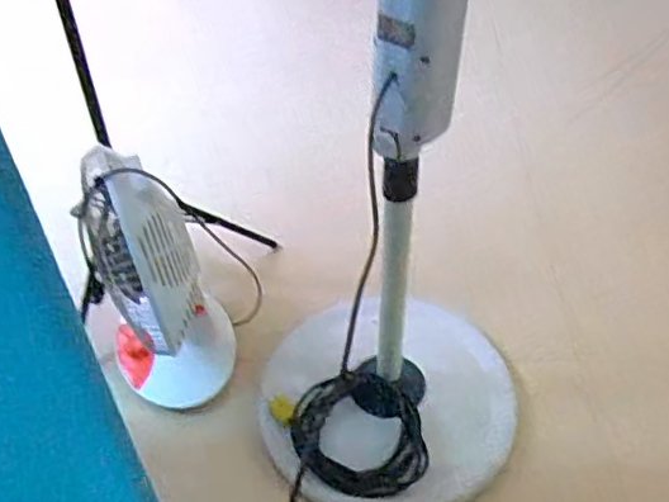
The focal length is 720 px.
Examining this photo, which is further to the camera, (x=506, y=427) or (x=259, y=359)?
(x=259, y=359)

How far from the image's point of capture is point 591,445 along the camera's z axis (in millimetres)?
1009

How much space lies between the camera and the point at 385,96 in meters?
0.690

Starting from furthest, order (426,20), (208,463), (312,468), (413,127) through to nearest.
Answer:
1. (208,463)
2. (312,468)
3. (413,127)
4. (426,20)

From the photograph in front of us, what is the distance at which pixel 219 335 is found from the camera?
1.117 meters

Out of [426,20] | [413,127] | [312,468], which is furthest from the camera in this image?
[312,468]

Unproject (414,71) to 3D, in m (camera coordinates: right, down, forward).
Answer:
(0.076, -0.170, 0.678)

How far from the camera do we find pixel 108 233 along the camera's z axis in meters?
0.958

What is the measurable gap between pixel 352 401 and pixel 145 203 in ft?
1.288

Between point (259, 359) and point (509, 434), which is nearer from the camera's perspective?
point (509, 434)

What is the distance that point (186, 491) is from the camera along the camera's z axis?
1.045 m

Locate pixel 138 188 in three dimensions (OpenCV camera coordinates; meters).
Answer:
(-0.245, -0.079, 0.901)

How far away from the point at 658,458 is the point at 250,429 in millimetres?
589

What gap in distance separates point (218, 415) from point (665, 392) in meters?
0.658

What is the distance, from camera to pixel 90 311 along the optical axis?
1.043 metres

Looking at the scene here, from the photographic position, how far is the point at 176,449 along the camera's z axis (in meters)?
1.054

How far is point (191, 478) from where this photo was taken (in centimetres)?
105.2

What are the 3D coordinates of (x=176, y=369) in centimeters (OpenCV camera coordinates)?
(-23.7, 17.8, 108.1)

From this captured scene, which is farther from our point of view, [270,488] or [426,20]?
[270,488]

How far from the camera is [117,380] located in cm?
106.9

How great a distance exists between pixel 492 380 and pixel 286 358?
0.314m

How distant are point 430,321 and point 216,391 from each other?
346mm

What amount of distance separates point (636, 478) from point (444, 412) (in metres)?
0.276
